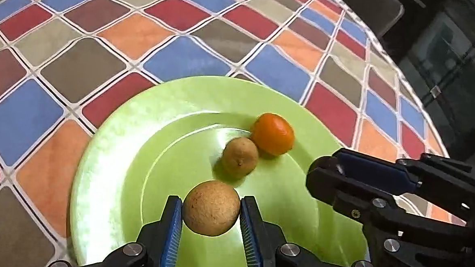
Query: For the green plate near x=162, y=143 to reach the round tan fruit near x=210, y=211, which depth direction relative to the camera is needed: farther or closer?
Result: closer
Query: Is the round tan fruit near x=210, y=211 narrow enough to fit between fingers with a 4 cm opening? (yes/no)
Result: yes
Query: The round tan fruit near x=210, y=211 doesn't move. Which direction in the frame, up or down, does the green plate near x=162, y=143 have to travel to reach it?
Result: down
